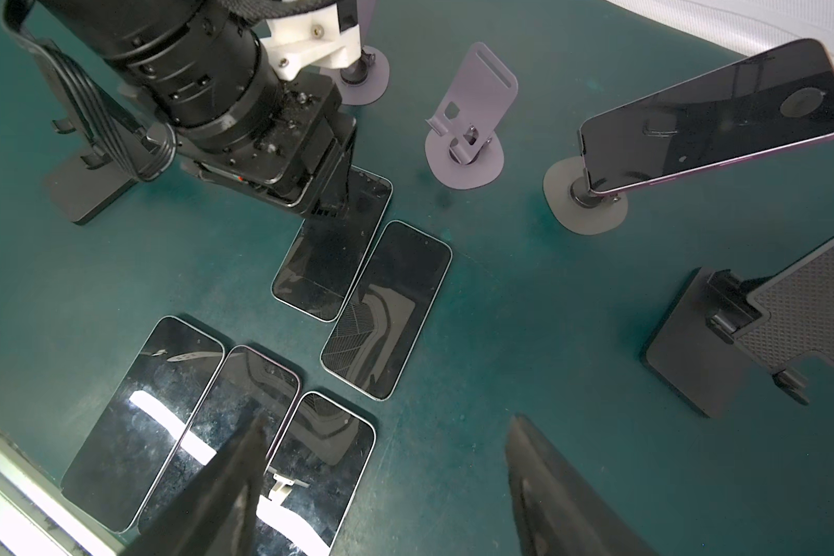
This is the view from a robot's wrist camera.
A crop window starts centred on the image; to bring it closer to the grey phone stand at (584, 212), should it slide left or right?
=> right
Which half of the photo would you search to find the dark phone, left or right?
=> right
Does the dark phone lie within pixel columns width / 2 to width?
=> yes
